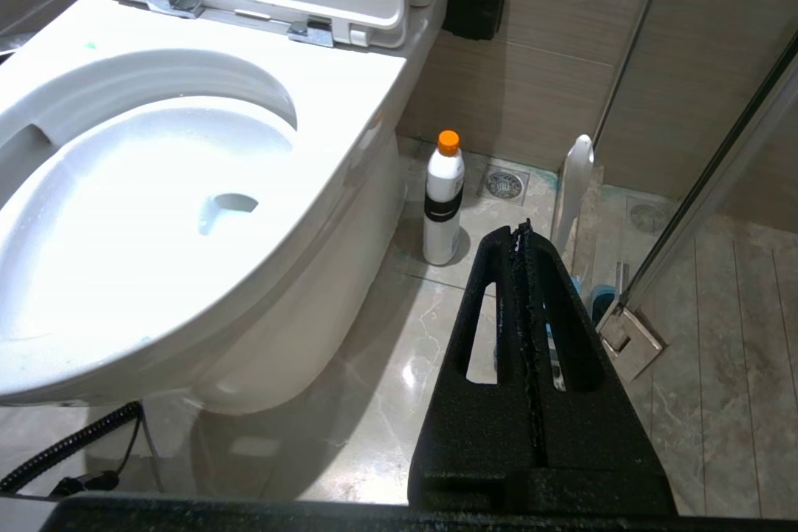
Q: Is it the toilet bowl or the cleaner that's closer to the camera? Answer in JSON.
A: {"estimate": "toilet bowl"}
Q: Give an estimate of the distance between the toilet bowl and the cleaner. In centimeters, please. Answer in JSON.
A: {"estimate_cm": 42.0}
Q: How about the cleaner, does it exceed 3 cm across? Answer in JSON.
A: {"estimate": true}
